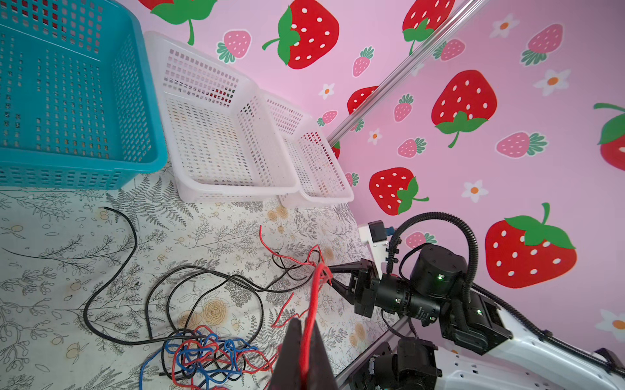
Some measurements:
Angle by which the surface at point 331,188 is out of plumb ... 12°
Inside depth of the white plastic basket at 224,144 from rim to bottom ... 99 mm
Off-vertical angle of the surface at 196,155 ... 88°
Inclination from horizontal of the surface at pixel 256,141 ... 78°
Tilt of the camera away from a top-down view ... 59°
